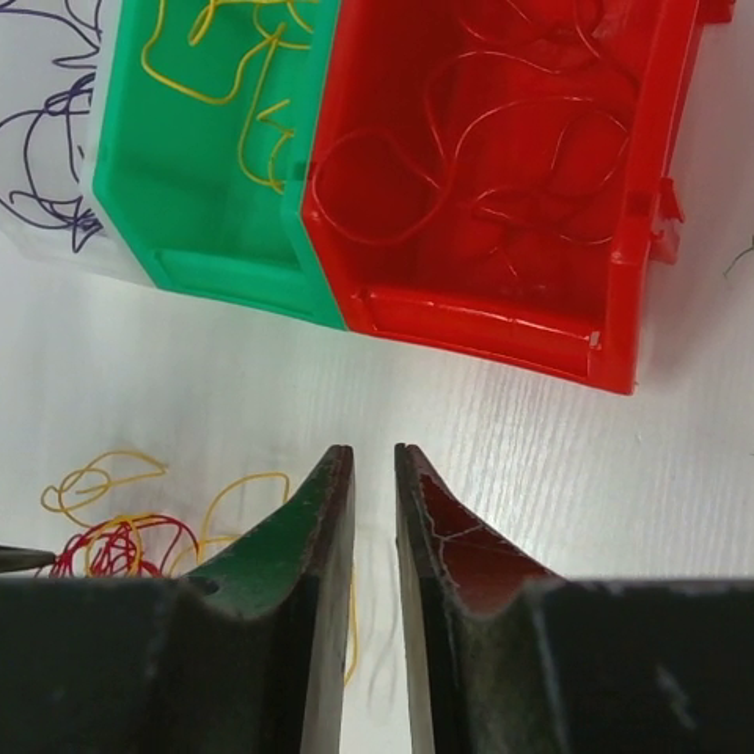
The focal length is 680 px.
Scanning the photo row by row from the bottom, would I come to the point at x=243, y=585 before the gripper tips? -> Yep.
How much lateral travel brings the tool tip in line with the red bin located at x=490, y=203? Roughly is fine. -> About 5 cm to the right, I think.
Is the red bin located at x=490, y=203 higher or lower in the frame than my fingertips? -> In the frame, the red bin located at x=490, y=203 appears higher than the fingertips.
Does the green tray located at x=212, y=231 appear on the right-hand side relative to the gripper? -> nope
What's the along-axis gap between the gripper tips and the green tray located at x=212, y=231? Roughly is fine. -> It's 21 cm.
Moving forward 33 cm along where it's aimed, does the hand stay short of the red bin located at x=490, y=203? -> nope
